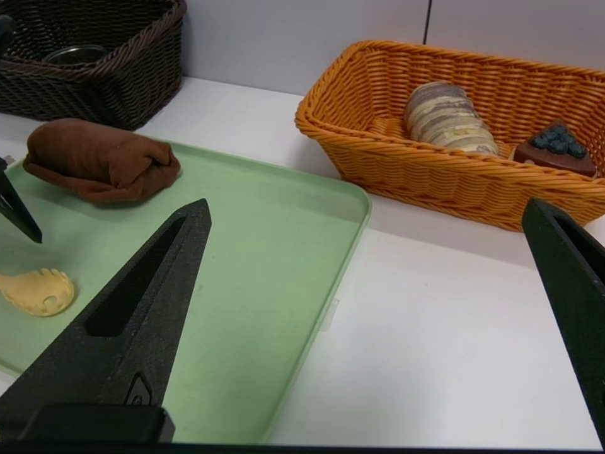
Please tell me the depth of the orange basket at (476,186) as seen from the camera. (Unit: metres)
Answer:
Roughly 0.340 m
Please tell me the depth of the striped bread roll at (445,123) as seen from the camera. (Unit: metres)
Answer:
Roughly 0.397 m
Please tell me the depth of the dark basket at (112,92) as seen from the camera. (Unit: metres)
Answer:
Roughly 0.436 m
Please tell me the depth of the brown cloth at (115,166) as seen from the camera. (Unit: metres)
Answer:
Roughly 0.370 m
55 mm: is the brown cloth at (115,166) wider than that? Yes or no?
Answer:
Yes
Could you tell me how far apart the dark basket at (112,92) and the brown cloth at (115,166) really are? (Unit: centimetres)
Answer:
Roughly 11.8 cm
